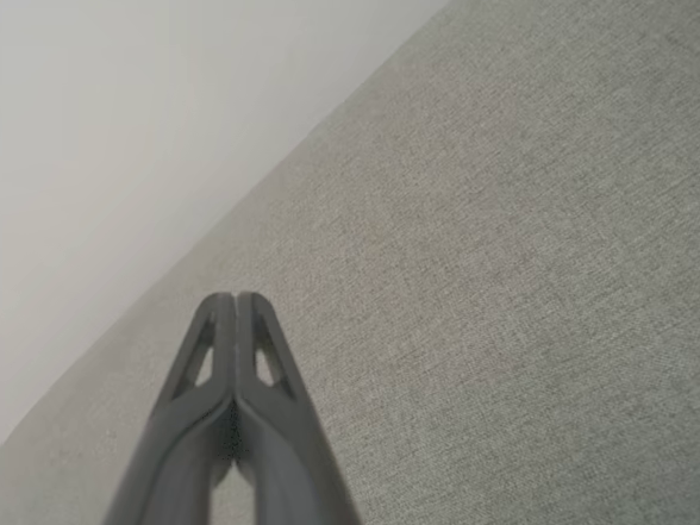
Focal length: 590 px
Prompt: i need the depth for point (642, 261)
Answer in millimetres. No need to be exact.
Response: 200 mm

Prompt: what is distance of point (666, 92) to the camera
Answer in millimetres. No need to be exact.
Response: 222 mm

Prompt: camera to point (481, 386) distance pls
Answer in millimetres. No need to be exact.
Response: 217 mm

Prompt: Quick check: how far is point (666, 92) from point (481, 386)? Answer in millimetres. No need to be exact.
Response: 120 mm

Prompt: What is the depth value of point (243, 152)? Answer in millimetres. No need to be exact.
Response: 599 mm

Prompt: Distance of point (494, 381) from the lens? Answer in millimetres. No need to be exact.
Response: 215 mm

